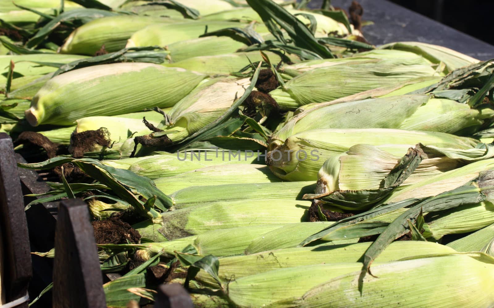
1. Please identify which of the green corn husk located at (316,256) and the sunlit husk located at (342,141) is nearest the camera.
The green corn husk
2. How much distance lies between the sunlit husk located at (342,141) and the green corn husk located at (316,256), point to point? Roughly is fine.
7 in
